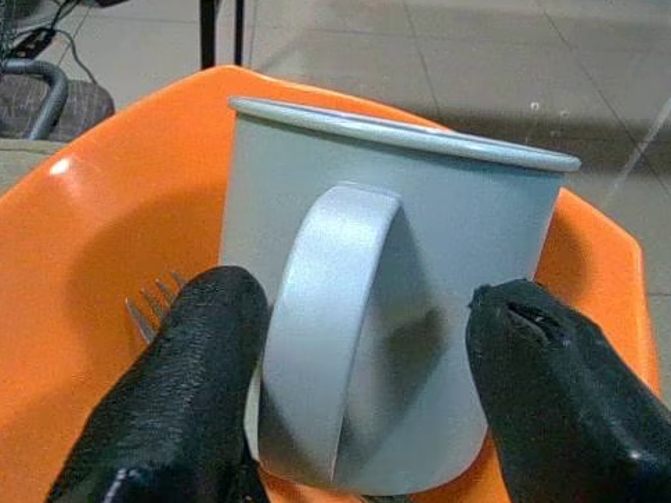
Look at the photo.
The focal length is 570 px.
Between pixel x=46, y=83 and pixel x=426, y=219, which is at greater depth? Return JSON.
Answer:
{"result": "pixel x=46, y=83"}
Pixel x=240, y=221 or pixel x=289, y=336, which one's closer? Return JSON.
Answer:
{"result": "pixel x=289, y=336"}
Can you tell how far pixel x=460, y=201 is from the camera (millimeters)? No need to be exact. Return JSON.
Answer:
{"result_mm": 107}
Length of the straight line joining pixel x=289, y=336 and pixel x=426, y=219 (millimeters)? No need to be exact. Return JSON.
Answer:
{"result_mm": 36}
